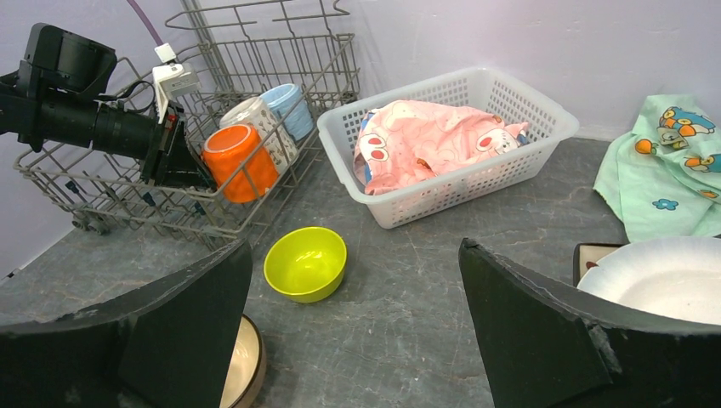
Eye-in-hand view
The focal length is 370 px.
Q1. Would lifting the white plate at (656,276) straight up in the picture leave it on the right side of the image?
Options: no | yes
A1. yes

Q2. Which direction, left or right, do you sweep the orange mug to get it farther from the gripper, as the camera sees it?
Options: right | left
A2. left

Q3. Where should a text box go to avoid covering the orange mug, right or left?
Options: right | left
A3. right

